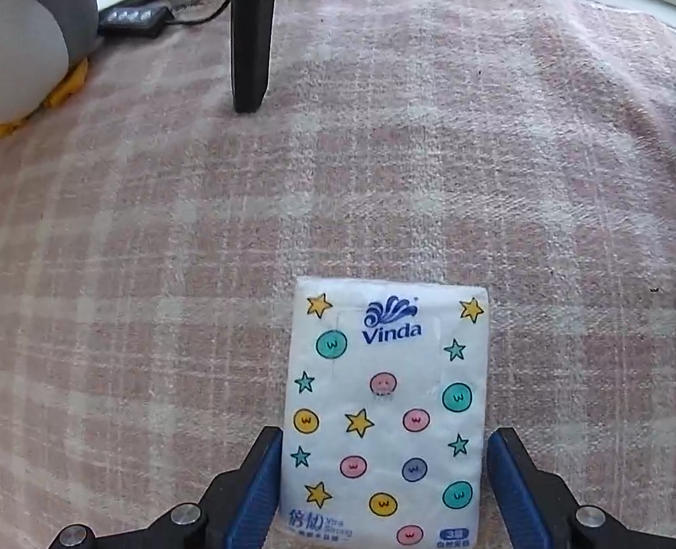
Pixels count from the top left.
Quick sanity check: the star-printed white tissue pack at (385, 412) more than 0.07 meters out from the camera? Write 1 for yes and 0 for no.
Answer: 1
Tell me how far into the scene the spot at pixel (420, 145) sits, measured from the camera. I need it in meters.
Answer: 0.152 meters
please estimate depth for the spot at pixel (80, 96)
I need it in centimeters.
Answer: 21.0 centimeters
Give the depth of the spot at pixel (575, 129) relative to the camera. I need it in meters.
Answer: 0.144 meters
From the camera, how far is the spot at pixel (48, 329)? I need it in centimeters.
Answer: 15.9 centimeters
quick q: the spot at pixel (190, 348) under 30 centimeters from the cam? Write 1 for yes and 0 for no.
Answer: 1
